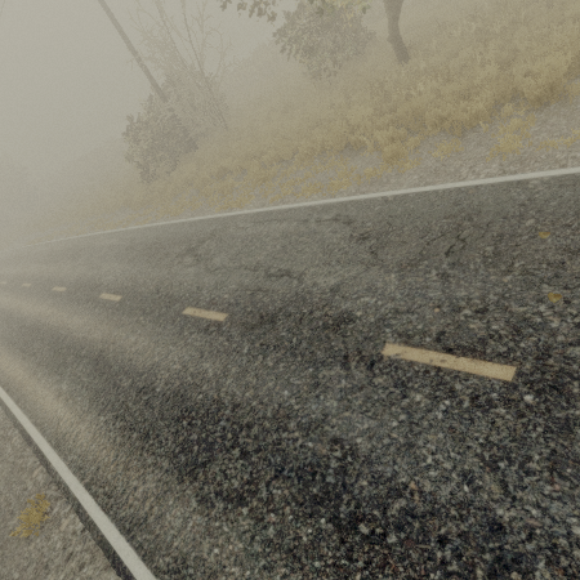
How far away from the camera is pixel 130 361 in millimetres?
8408

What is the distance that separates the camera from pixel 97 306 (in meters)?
11.8

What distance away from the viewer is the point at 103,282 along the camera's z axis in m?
13.1

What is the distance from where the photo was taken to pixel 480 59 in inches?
404

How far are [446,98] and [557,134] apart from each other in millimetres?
3050

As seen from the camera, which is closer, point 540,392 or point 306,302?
point 540,392

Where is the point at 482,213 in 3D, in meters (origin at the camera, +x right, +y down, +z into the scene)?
(2.86, -1.13, 6.21)

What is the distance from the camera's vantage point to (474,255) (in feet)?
18.3

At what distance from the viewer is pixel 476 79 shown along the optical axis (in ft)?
31.7

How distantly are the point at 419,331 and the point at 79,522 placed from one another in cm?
573

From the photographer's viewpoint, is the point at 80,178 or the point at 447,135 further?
the point at 80,178

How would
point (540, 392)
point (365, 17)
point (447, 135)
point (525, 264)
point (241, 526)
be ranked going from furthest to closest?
point (365, 17) > point (447, 135) > point (525, 264) > point (241, 526) > point (540, 392)

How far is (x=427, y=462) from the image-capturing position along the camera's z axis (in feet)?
12.8

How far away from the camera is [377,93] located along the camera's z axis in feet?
39.1

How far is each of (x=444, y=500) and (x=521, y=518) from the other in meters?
0.60

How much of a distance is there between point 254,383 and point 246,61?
92.5 ft

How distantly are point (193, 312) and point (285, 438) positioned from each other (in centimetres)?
423

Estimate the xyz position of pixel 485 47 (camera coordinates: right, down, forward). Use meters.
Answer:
(4.82, -5.98, 10.44)

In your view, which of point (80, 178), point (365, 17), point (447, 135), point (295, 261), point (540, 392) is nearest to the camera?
point (540, 392)

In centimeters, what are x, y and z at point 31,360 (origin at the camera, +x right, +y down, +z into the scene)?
(-739, 202, 1162)

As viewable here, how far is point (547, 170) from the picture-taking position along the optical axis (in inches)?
247

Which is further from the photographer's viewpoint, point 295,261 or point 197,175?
point 197,175
